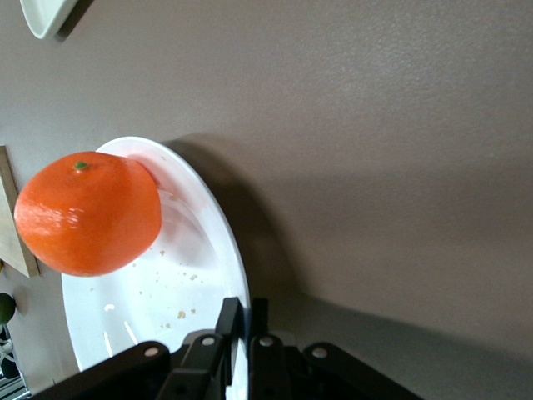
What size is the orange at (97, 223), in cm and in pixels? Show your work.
Physical span: about 6.6 cm
Opposite edges: (56, 161), (125, 265)
Span in the image = sqrt((125 - 56)^2 + (265 - 161)^2) = 125 px
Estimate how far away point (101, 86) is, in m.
0.268
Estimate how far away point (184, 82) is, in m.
0.197
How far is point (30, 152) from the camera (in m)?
0.448
